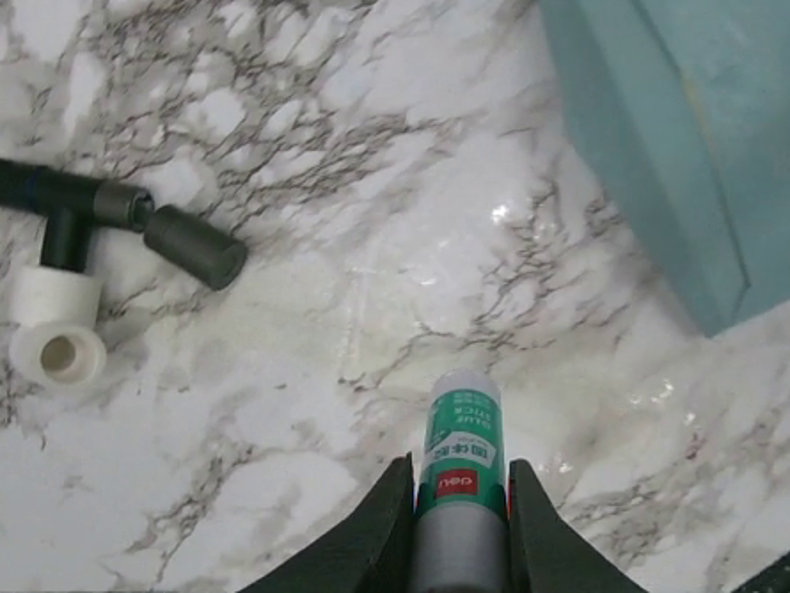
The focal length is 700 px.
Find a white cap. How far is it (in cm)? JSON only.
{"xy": [57, 352], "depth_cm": 33.8}
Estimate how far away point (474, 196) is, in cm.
34.1
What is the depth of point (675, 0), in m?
0.316
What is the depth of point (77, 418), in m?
0.380
